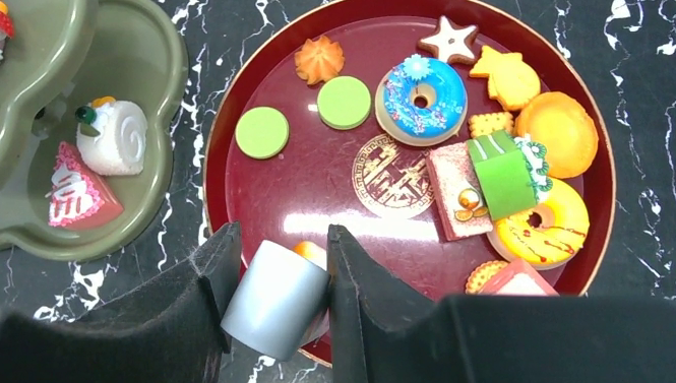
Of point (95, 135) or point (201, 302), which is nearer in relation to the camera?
point (201, 302)

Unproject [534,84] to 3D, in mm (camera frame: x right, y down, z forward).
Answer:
(148, -81, 343)

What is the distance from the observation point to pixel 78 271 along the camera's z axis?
359mm

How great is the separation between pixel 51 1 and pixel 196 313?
264 millimetres

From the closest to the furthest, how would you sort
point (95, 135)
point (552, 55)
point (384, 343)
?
point (384, 343), point (95, 135), point (552, 55)

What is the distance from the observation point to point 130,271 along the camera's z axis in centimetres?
35.7

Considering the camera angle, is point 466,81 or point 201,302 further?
point 466,81

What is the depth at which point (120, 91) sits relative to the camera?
0.379 m

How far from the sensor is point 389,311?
0.248 ft

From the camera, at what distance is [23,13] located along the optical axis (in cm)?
25.6

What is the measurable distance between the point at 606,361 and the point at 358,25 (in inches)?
14.98

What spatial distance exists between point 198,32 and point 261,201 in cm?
17.2

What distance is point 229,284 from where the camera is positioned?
12.6cm

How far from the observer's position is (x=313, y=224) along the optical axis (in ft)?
1.158

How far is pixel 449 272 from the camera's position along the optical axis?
13.42 inches

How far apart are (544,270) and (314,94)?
222 mm

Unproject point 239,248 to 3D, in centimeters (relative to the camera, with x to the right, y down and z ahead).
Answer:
(-3.3, 1.9, 14.6)

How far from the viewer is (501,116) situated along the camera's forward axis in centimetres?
34.7

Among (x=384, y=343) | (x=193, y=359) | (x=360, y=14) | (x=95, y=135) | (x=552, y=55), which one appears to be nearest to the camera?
(x=384, y=343)

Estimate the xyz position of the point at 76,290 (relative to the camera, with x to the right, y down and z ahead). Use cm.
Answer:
(-22.0, 8.3, 35.6)

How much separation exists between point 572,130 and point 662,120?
9.1 centimetres

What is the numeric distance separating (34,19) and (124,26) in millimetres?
145

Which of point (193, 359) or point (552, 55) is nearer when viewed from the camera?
point (193, 359)
